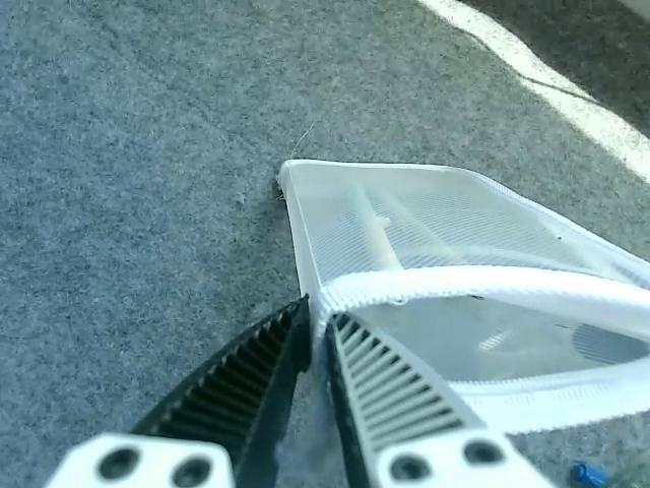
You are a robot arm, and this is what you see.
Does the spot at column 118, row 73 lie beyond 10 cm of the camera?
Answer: yes
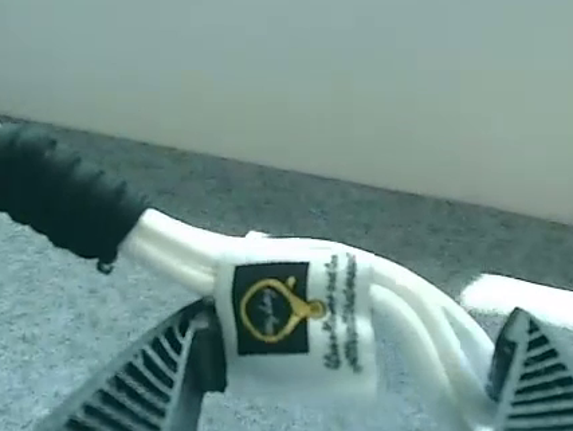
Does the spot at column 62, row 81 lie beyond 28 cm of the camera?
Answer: yes
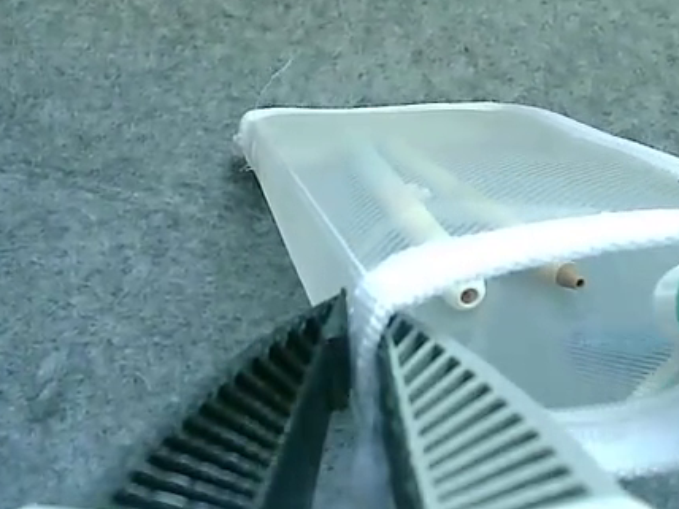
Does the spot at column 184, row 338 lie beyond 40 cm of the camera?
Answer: no
